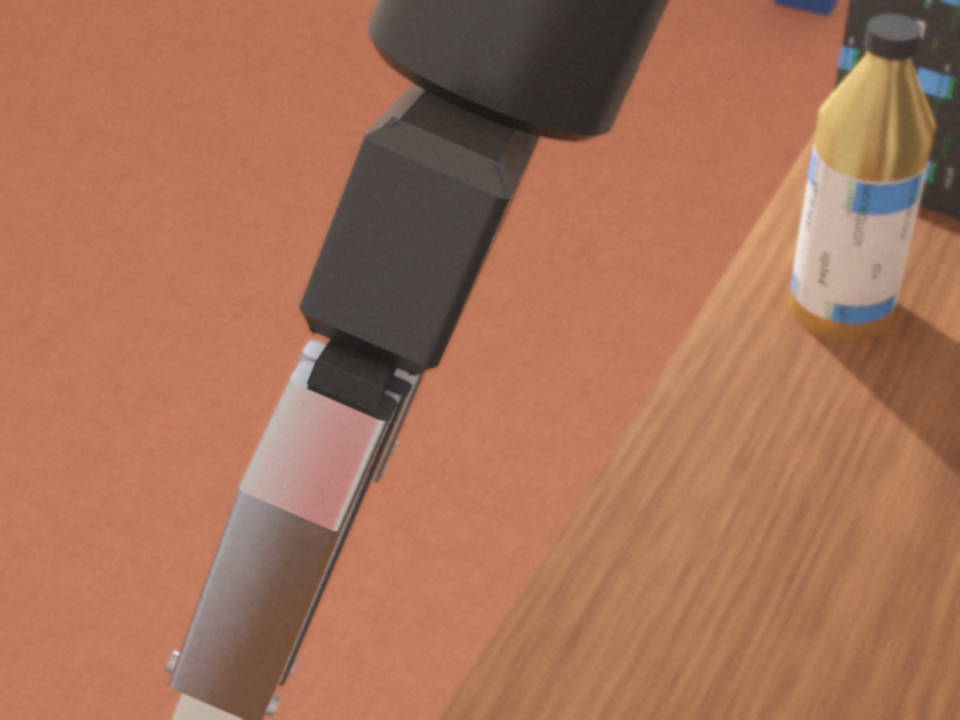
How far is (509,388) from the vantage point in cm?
219.3

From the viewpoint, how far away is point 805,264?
975 millimetres

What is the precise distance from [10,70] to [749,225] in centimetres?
139.6

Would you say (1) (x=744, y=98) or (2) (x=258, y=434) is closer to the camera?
(2) (x=258, y=434)

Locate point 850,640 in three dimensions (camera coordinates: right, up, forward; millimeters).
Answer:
(194, -147, 808)

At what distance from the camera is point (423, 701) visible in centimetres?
178.9

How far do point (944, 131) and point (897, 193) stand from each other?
6.48 inches

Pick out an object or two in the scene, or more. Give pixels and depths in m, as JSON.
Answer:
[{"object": "bottle", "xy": [864, 190], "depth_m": 0.913}]

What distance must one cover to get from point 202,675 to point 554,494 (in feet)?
5.71

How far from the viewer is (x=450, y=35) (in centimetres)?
29.9

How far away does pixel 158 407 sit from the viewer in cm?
216.8

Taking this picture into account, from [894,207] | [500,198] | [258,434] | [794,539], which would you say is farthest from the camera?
[258,434]

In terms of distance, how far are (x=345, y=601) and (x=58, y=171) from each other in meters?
1.09

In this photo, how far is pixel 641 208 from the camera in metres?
2.52

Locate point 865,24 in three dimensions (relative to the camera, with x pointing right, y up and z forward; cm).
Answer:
(26.0, 22.6, 103.9)

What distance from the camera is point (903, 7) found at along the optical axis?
40.03 inches

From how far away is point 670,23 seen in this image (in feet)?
9.76

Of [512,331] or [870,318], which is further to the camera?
[512,331]
